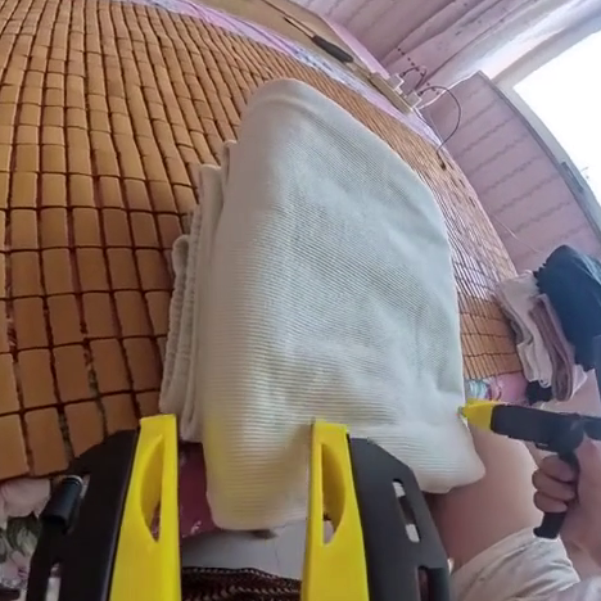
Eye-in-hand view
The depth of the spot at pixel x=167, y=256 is 12.4 inches.
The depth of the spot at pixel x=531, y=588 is 10.3 inches.
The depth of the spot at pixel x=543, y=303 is 33.0 inches.
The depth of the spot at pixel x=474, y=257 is 38.0 inches.
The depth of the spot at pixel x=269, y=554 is 30.9 inches.
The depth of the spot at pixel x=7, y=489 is 5.8 inches.
